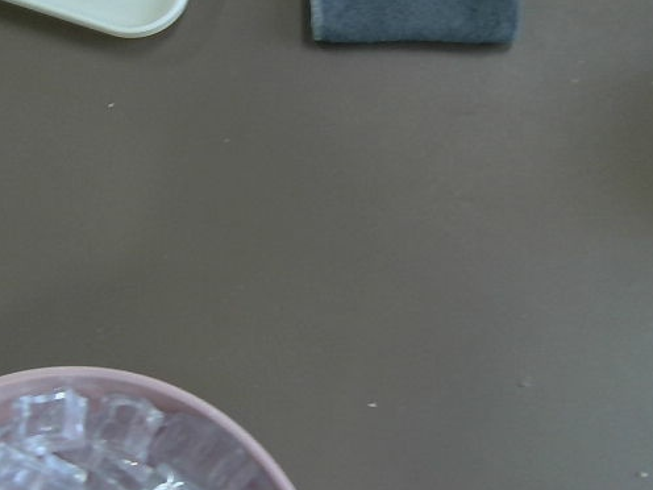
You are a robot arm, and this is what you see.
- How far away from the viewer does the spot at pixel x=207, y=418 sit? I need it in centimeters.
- 23.4 cm.
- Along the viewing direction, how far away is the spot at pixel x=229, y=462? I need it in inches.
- The camera is 9.8 in from the spot at pixel x=229, y=462.
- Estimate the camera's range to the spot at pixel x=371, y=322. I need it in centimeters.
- Its depth is about 33.3 cm.
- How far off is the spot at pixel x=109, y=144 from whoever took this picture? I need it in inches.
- The depth is 13.9 in.
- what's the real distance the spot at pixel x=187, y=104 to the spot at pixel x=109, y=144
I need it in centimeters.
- It's about 5.0 cm.
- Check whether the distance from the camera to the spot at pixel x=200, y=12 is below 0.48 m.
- Yes
